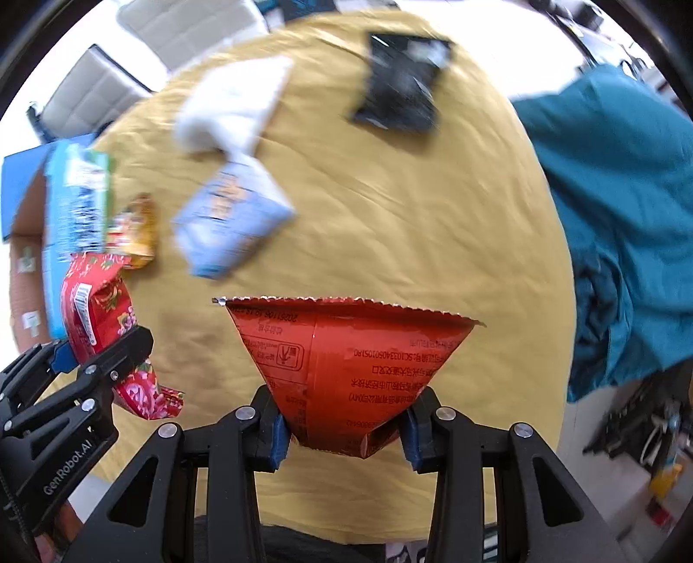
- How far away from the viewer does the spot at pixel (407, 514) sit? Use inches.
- Estimated at 8.1 inches.
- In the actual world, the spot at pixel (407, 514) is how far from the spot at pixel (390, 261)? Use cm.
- I'd say 26.1 centimetres.
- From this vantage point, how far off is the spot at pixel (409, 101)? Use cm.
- Its depth is about 15.9 centimetres.
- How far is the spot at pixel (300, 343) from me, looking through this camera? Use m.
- Roughly 0.074 metres from the viewpoint.
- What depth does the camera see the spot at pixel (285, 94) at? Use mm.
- It's about 197 millimetres away.
